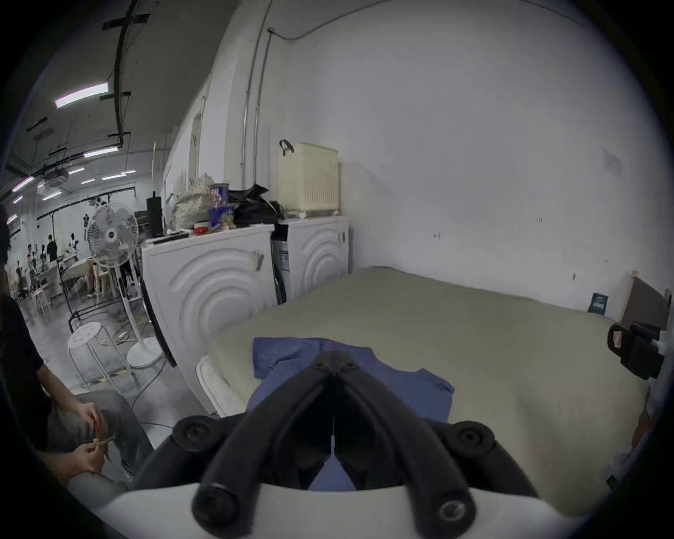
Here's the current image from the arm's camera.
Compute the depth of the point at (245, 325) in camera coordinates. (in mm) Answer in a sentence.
Looking through the camera, the point at (245, 325) is about 659 millimetres away.
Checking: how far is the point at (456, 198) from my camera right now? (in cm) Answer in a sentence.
The camera is separated from the point at (456, 198) by 100.2 centimetres.
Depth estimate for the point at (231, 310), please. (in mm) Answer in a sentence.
Relative to the camera, the point at (231, 310) sits at a depth of 741 millimetres.
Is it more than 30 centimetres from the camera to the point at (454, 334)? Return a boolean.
True
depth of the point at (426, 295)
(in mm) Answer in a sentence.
The depth of the point at (426, 295) is 925 millimetres.
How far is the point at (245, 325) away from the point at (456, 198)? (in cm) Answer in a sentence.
The Euclidean distance from the point at (245, 325) to the point at (456, 198) measures 126.4 centimetres.
